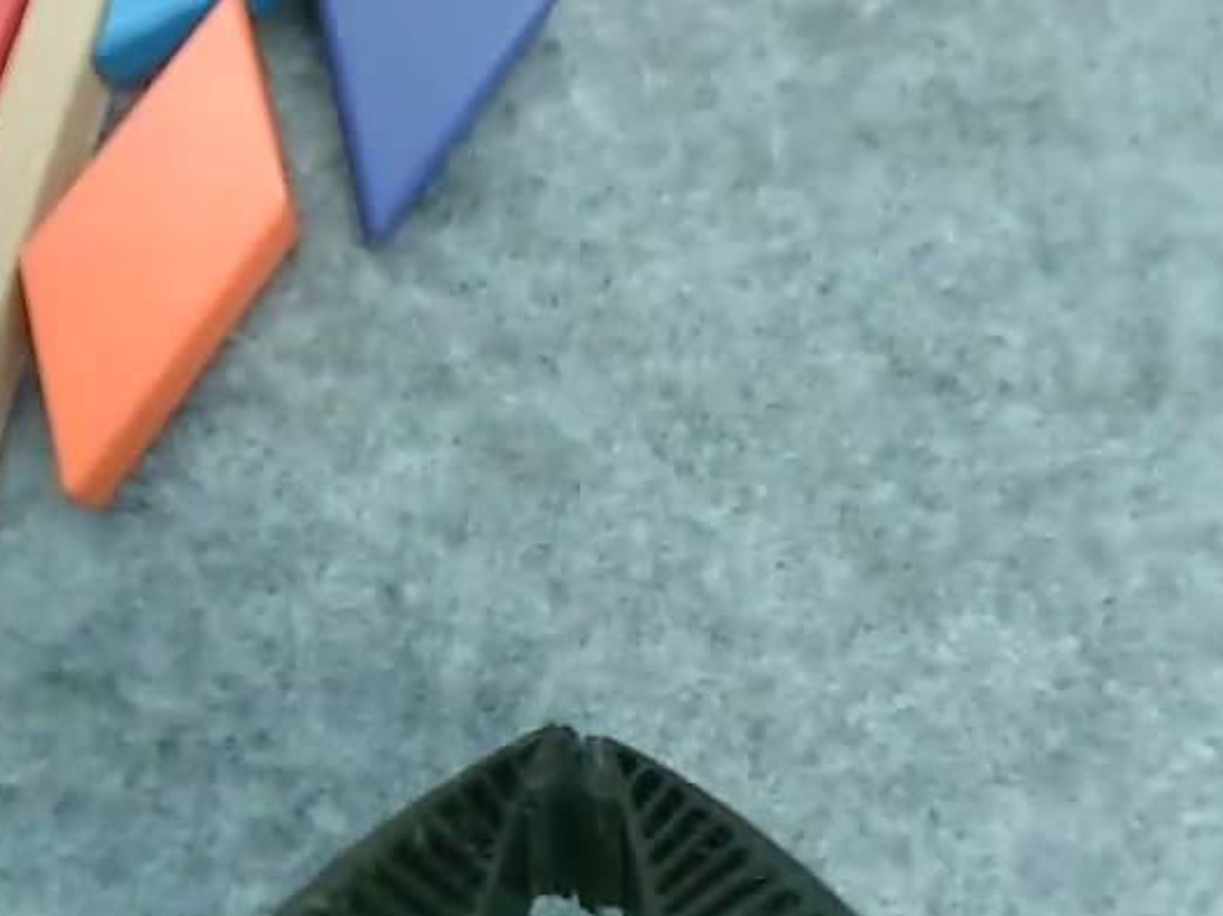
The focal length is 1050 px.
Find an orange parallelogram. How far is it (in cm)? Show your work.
Pixel: (150, 259)
Opposite edges: (70, 187), (244, 313)
Size in pixels = sqrt((244 - 70)**2 + (313 - 187)**2) = 215 px
Actual size ~ 2.7 cm
Distance = focal length * actual size / size in pixels = 1050 * 2.7 / 215 = 13.2 cm
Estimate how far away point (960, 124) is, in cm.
16.0
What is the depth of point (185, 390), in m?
0.140
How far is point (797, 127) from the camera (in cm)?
15.7
